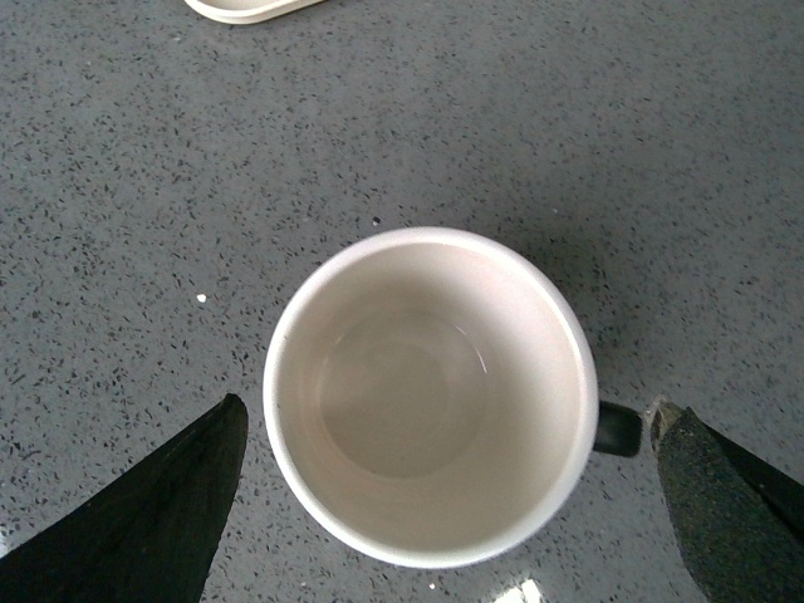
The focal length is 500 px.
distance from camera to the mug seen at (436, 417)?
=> Approx. 22 centimetres
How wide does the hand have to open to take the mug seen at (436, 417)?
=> Approx. 9 centimetres
